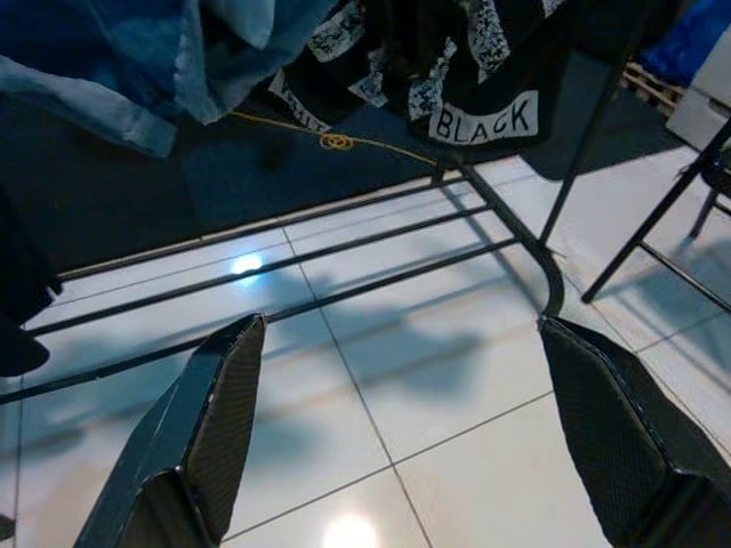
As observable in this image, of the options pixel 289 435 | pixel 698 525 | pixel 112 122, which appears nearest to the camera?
pixel 698 525

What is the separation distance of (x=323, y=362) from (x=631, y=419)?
0.831 meters

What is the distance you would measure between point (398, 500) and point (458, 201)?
2.365 feet

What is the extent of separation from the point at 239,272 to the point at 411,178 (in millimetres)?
531

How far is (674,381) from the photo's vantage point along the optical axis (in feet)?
2.919

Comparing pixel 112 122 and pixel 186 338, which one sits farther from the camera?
pixel 186 338

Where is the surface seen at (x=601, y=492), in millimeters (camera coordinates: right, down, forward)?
(44, 42, 85)

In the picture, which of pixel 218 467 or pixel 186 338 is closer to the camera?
pixel 218 467

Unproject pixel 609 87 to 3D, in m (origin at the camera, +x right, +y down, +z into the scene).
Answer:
(0.366, -0.269, 0.690)

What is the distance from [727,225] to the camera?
1.187 m

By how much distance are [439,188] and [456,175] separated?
0.069 metres

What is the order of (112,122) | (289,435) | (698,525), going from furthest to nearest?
(289,435) → (112,122) → (698,525)

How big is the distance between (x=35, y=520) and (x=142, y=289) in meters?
0.428

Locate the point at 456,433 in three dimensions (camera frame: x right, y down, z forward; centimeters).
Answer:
(16.1, 29.3, 81.0)

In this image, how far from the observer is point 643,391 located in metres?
0.082

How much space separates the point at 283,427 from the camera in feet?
2.641

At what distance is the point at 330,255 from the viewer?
1.047m

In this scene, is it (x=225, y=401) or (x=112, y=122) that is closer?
(x=225, y=401)

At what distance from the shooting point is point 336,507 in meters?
0.730

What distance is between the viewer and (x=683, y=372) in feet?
2.965

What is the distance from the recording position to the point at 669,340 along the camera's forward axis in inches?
37.34

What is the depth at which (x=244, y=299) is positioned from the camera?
957mm

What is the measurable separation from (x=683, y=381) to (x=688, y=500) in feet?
3.345
